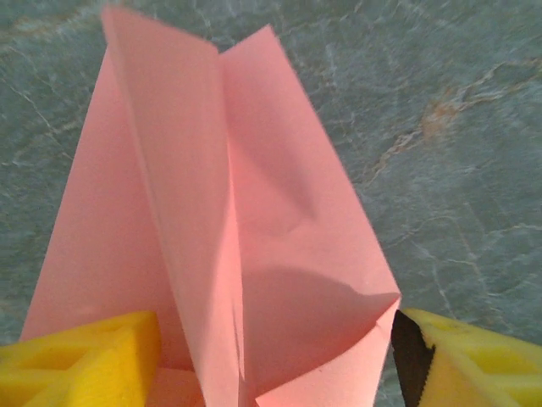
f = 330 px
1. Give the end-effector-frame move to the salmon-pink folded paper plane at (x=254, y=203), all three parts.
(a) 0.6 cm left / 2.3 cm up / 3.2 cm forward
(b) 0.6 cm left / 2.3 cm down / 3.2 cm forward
a
